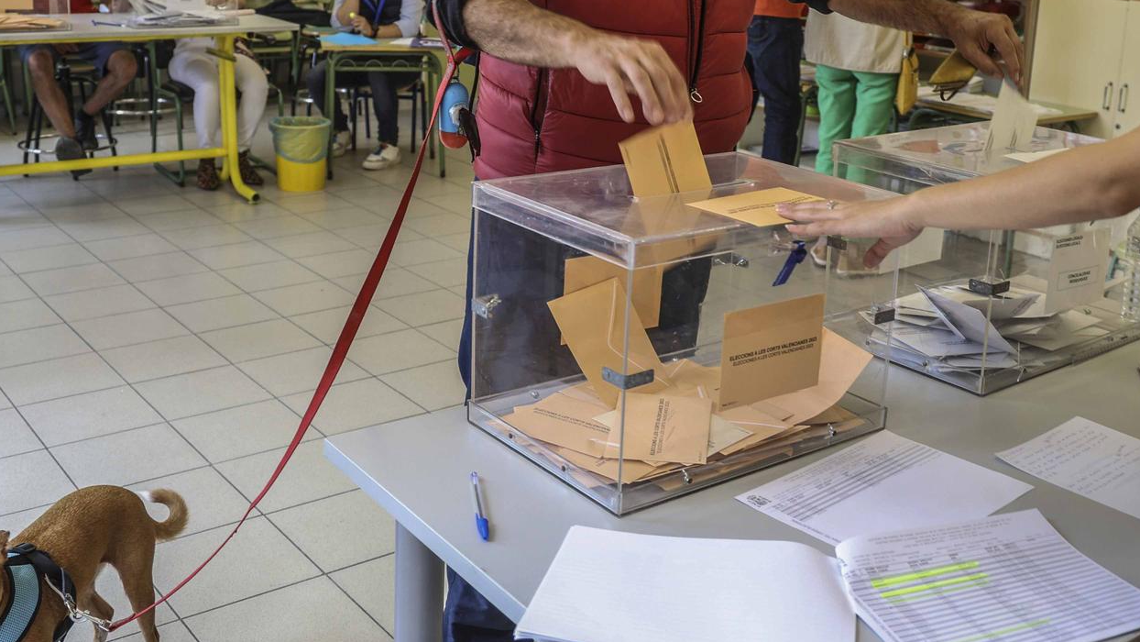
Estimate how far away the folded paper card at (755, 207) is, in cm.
138.6
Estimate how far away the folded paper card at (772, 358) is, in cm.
136.1
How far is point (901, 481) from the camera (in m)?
1.33
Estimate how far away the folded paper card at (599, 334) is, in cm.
134.3
